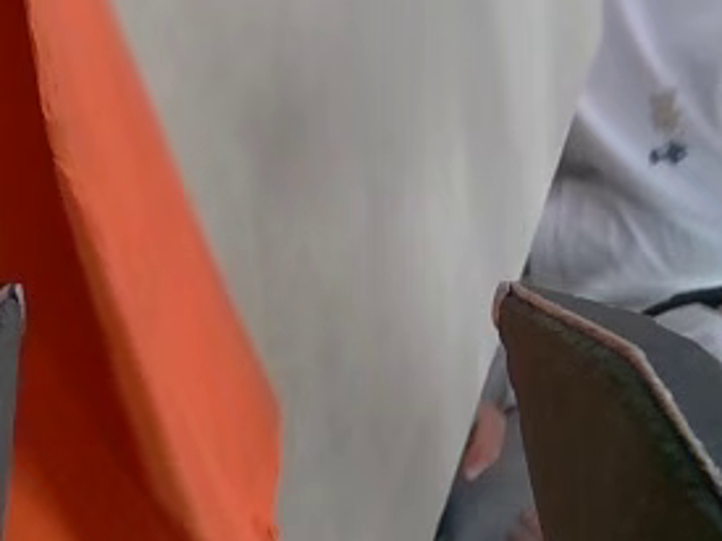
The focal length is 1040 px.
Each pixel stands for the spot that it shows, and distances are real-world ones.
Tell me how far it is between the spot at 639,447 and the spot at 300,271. 158 millimetres
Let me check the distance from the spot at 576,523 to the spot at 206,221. 109 millimetres
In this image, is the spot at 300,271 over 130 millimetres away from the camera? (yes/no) Yes
